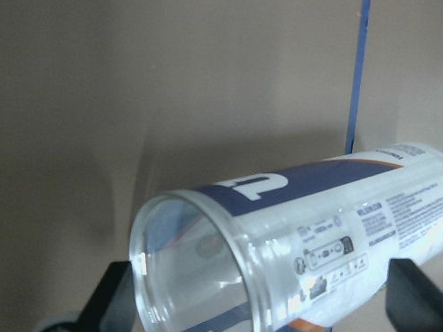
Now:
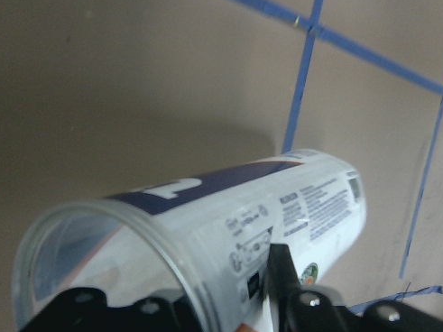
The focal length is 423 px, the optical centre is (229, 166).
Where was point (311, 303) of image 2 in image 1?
on the gripper
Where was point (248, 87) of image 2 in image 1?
[319, 15]
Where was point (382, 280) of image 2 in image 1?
hidden
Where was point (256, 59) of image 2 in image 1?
out of view
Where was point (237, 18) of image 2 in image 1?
out of view
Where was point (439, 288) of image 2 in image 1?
out of view
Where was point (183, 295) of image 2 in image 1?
on the gripper
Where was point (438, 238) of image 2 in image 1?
out of view
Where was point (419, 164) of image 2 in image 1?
out of view
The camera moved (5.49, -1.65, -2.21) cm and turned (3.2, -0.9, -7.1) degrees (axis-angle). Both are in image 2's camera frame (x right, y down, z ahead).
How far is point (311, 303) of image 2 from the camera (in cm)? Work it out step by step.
Match in image 1: it moves with the camera, so can't triangulate
Estimated depth: about 11.2 cm
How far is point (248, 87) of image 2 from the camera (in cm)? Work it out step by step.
Match in image 1: (319, 15)
Lens distortion: small
Corrected for the turn = (319, 15) rotated by (-3.2, 0.9, 7.1) degrees = (341, 53)
Disparity in x = 341 - 248 = 93 px
Pixels from centre = 341 - 229 = 112 px
Depth = (focal length * move right - pixels from centre * move ahead) / disparity = (423 * 5.49 - 112 * (-2.21)) / 93 = (2322.27 - (-247.52)) / 93 = 2569.79 / 93 = 27.6 cm
